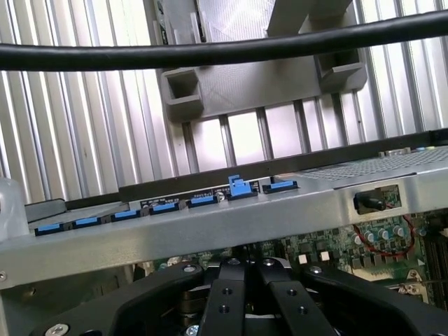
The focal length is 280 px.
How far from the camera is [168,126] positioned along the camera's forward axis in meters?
0.29

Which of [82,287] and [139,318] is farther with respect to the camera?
[82,287]

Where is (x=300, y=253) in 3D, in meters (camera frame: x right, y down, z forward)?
(0.074, 0.079, 0.264)

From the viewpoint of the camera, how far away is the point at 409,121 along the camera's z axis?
11.19 inches

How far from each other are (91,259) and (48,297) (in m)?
0.06

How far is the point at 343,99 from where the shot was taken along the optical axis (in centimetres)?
28.5

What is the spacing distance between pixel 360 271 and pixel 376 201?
19.1 cm

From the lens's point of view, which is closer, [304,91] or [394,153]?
[394,153]

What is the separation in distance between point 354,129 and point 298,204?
0.21m

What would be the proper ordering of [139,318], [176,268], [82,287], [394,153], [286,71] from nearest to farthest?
[139,318] < [176,268] < [82,287] < [394,153] < [286,71]

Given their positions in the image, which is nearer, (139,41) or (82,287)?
(82,287)

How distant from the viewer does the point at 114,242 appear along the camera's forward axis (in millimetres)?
118

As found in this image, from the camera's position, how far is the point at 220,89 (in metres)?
0.28

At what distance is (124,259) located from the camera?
0.12 meters

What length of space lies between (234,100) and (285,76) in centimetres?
5.7

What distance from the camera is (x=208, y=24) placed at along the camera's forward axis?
276mm

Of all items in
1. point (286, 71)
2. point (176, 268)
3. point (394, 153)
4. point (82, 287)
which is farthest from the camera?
point (286, 71)

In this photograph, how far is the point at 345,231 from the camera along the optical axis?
0.27m

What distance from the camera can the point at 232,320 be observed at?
0.07 m

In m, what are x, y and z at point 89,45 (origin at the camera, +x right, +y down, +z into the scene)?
(-0.142, -0.134, 0.291)

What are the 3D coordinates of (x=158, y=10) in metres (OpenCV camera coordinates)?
(-0.065, -0.159, 0.270)

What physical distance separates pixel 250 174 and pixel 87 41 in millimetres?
223

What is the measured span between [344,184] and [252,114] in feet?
0.59
